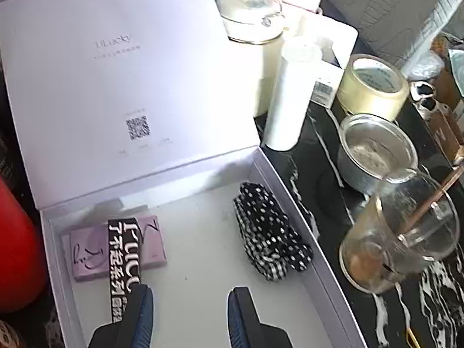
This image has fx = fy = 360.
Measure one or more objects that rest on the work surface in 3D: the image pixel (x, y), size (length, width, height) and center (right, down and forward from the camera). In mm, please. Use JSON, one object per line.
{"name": "clear glass cup", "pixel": [380, 250], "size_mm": [96, 82, 111], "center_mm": [156, 60, 317]}

